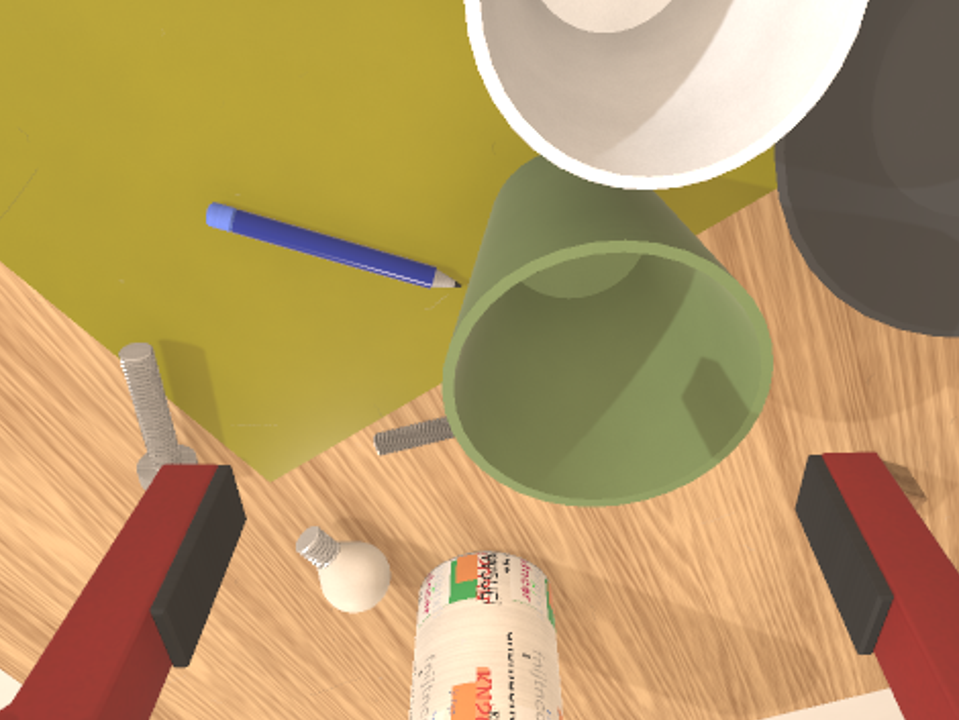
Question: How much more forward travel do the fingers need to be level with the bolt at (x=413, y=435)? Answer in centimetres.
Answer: 14.9 cm forward.

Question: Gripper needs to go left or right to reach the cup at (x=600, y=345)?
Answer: Looks like right.

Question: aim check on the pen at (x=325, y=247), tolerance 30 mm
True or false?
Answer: false

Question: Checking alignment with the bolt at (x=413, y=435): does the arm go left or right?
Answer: Left.

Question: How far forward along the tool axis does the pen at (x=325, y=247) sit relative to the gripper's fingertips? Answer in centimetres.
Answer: 14.8 cm more.

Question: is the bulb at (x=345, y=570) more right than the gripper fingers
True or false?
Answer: false

